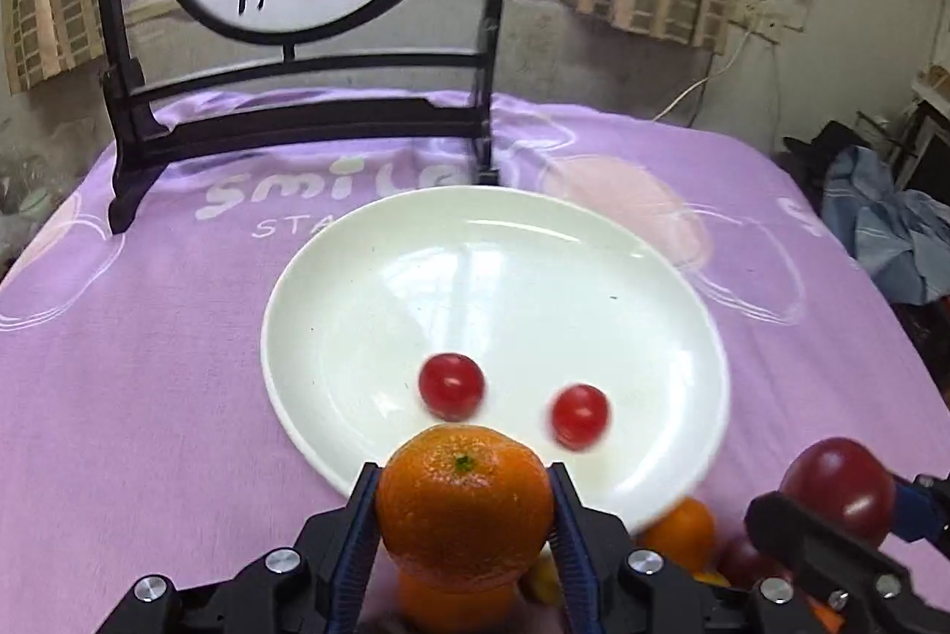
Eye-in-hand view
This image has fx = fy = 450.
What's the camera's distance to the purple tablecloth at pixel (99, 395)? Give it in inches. about 8.3 inches
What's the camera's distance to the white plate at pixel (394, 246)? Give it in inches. about 11.5 inches
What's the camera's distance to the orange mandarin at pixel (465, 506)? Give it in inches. about 3.7 inches
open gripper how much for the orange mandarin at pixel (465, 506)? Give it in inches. about 1.6 inches
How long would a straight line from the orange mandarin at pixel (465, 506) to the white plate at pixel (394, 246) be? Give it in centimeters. about 23.0 centimeters
